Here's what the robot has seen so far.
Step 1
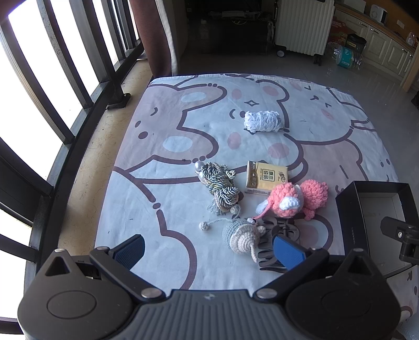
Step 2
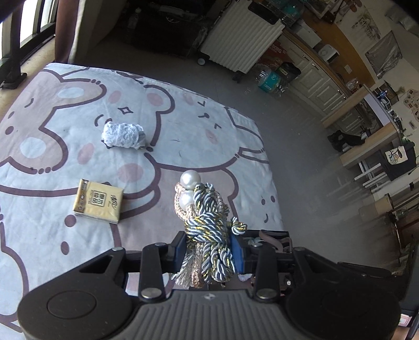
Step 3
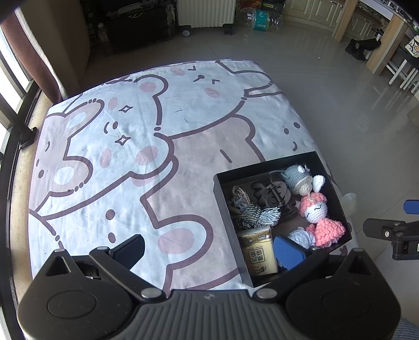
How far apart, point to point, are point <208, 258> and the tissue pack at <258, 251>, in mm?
They're about 87 millimetres apart.
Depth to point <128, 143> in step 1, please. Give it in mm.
Depth: 425 millimetres.
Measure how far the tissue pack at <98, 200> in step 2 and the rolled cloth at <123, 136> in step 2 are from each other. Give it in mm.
Best guess: 128 millimetres.
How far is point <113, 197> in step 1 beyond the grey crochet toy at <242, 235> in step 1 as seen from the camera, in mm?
Estimated 103 millimetres.
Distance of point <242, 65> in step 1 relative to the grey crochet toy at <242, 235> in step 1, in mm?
About 978 millimetres, straight-line.
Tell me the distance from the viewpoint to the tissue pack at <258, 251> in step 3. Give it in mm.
Maybe 270 millimetres.
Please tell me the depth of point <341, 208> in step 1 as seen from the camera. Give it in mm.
302 millimetres or so.
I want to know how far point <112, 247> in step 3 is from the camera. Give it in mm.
Roughly 308 millimetres from the viewpoint.
